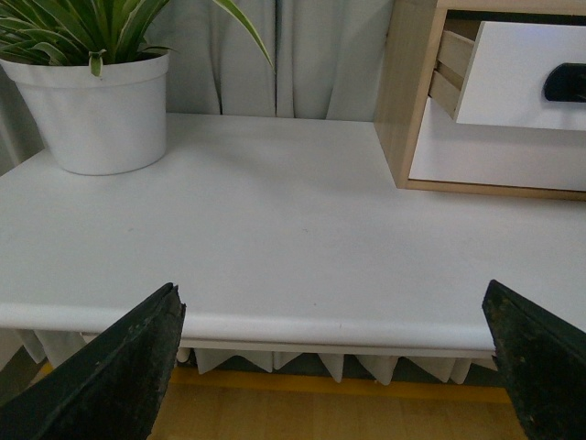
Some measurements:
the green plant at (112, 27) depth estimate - 39.3 centimeters
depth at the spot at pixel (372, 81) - 62.4 centimeters
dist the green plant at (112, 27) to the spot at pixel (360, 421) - 106.7 centimeters
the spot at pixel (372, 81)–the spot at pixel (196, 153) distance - 32.3 centimeters
